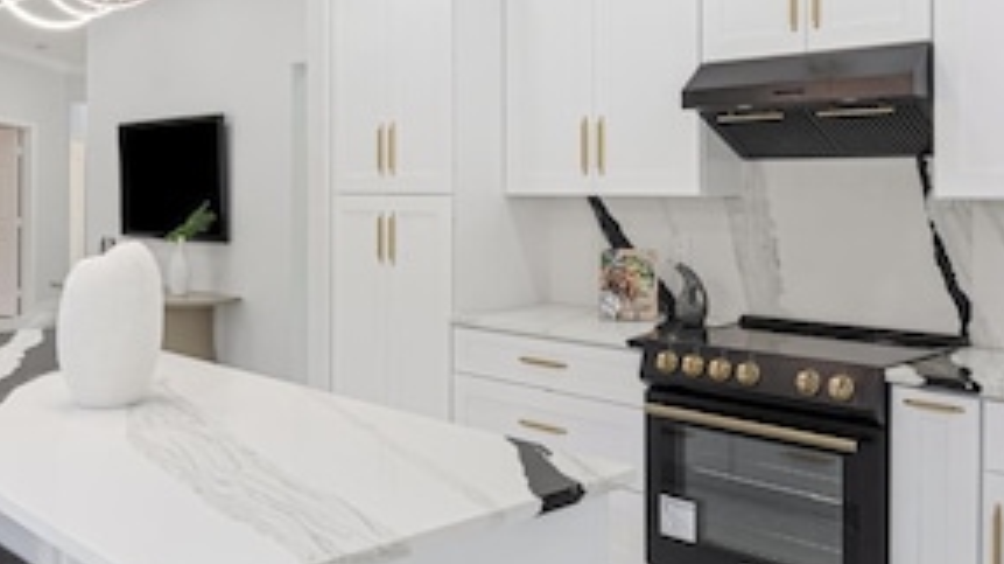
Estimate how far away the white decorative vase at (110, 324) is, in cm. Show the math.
Edges: (117, 242), (117, 409)
Actual size ~ 36.2 cm
Apparent size = 409 - 242 = 167 px
Focal length ~ 1090 px
Distance from the camera = focal length * actual size / apparent size = 1090 * 36.2 / 167 = 236.3 cm
